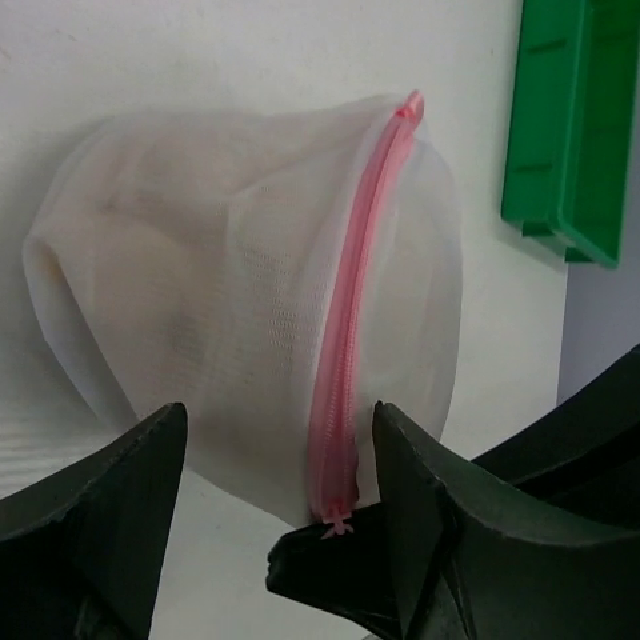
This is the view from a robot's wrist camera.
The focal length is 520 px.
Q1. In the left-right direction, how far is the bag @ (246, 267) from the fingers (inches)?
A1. Left: 0.4 inches

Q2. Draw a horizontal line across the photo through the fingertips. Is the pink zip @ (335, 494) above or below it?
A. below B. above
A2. A

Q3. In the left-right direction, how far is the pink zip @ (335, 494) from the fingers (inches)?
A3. Right: 0.5 inches

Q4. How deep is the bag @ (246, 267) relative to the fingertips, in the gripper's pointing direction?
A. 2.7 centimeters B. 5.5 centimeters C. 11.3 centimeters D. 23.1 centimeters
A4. A

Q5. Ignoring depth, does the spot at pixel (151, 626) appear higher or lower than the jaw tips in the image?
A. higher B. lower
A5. B

